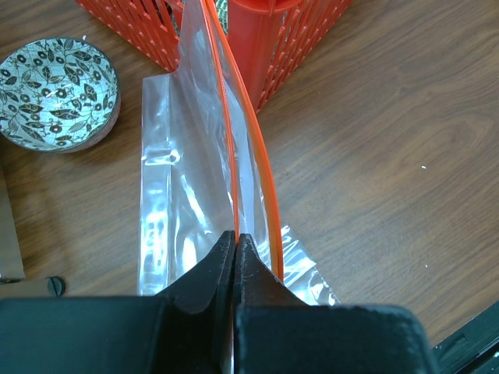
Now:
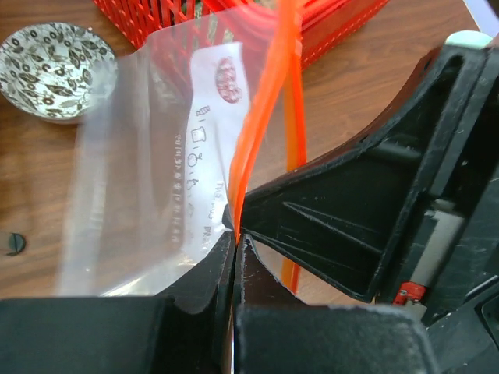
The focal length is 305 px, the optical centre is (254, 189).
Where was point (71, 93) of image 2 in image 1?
[77, 115]
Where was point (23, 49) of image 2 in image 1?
[16, 78]
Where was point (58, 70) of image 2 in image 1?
[59, 92]
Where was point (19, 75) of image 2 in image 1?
[19, 108]
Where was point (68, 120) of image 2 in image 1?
[78, 146]
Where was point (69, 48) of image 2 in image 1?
[64, 65]
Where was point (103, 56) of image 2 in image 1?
[99, 65]
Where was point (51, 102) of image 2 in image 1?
[59, 129]
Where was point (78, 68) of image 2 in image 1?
[78, 84]
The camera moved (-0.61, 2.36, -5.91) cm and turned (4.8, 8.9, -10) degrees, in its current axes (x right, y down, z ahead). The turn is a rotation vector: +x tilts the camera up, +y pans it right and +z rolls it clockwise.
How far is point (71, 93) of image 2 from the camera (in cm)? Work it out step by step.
Match in image 1: (77, 115)
Lens distortion: small
Corrected for the turn = (77, 115) rotated by (-4.8, -8.9, 10) degrees = (28, 99)
Shift in x = 28 − 71 = -43 px
Pixels from centre = 28 − 254 = -226 px
Depth = (focal length × move right − pixels from centre × move ahead) ÷ shift = (305 × (-0.61) − (-226) × (-5.91)) ÷ (-43) = (-186.05 − 1335.66) ÷ (-43) = -1521.71 ÷ (-43) = 35.4 cm
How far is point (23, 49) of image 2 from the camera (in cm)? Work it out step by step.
Match in image 1: (16, 78)
Lens distortion: small
Corrected for the turn = (16, 78) rotated by (-4.8, -8.9, 10) degrees = (-36, 45)
Shift in x = -36 − 23 = -59 px
Pixels from centre = -36 − 254 = -290 px
Depth = (focal length × move right − pixels from centre × move ahead) ÷ shift = (305 × (-0.61) − (-290) × (-5.91)) ÷ (-59) = (-186.05 − 1713.9) ÷ (-59) = -1899.95 ÷ (-59) = 32.2 cm
